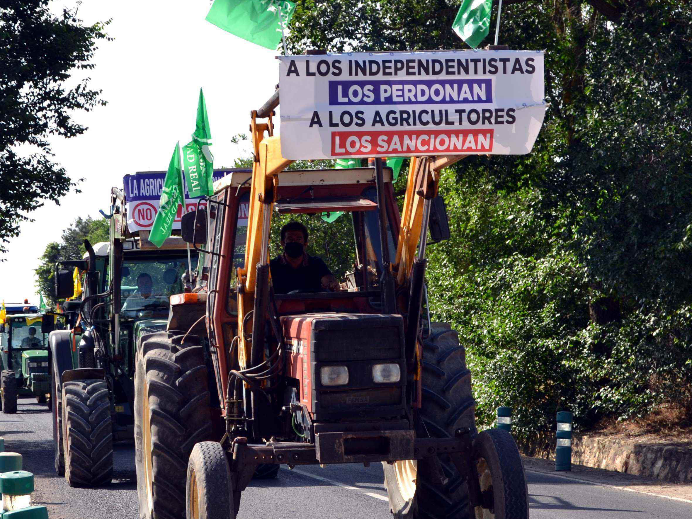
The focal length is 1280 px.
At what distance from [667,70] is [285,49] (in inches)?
240

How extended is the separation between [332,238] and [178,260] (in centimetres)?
403

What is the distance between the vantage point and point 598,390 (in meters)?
20.4

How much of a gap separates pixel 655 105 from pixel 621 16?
1987 millimetres

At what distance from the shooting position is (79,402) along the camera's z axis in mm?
13876

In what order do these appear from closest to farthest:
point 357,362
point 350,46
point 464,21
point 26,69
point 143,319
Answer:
point 357,362, point 464,21, point 143,319, point 350,46, point 26,69

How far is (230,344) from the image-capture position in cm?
945

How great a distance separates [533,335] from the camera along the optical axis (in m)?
21.1

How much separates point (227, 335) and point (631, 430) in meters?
11.6

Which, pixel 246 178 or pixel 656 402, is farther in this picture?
pixel 656 402

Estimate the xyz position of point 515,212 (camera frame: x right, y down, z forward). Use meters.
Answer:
(2.69, -0.76, 20.59)

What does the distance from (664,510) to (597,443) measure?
6972 mm

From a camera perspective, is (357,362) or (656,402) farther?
(656,402)

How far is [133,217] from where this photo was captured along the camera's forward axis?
57.5ft

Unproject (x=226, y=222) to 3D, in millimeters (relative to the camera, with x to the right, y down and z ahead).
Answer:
(-886, -273, 9451)

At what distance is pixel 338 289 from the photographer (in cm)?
967

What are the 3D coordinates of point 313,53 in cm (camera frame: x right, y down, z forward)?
(-22, -141, 872)

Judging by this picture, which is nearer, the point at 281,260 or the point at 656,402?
the point at 281,260

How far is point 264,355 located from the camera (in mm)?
9108

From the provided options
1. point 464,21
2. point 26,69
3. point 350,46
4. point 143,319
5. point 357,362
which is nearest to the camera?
point 357,362

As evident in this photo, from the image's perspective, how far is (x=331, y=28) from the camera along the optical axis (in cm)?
1849

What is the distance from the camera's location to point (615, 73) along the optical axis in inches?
682

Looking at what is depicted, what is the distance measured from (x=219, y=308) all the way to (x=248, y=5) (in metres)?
2.37
